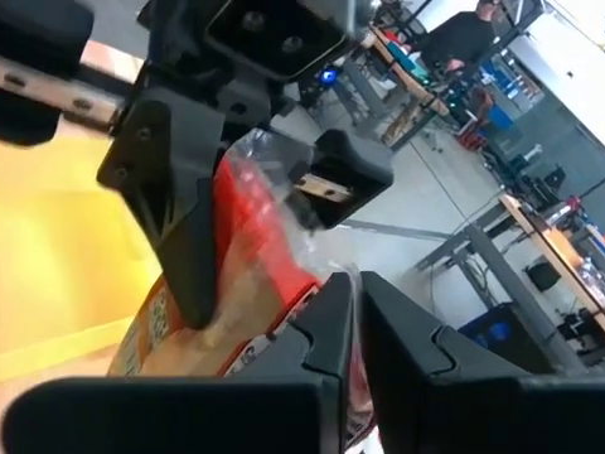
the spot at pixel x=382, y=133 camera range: 3.67 m
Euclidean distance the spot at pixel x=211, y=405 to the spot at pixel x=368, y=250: 2.74 m
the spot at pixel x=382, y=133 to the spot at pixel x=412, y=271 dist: 1.38 m
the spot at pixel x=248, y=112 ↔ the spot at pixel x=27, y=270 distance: 0.28 m
